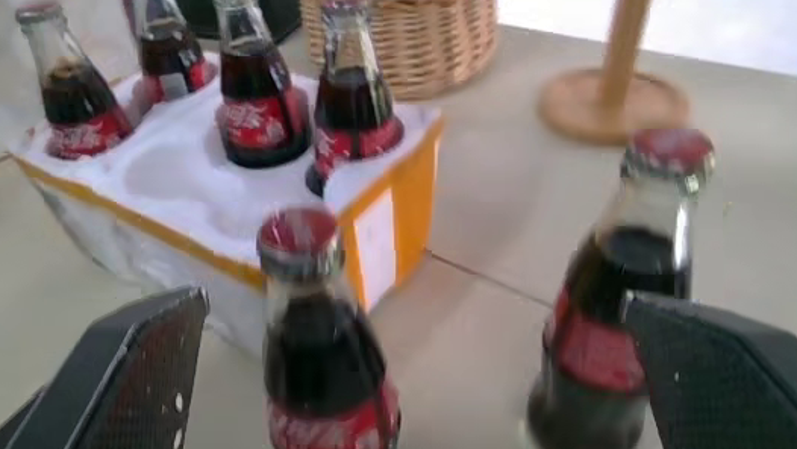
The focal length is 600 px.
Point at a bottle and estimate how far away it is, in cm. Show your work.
Location: (332, 396)
Endpoints: (266, 378), (385, 368)
Span in the image = √((385 - 266)² + (378 - 368)²) = 119 px
Physical span ≈ 4.6 cm
Distance from the camera = focal length · physical span / span in the image = 600 · 4.6 / 119 = 23.2 cm
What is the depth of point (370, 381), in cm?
22.7
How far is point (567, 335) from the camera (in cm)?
25.8
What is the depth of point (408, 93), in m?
0.581
